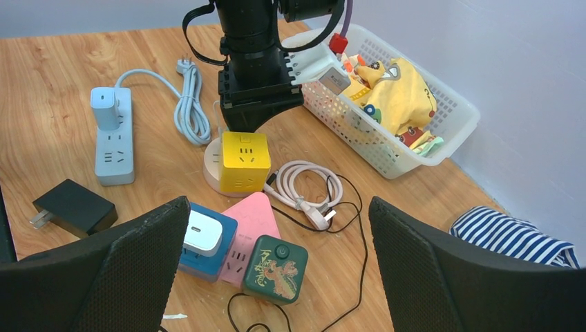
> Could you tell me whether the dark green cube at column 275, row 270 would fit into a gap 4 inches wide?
yes
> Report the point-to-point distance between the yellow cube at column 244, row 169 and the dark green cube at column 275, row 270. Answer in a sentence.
Taking depth into account, the yellow cube at column 244, row 169 and the dark green cube at column 275, row 270 are 5.2 inches apart.
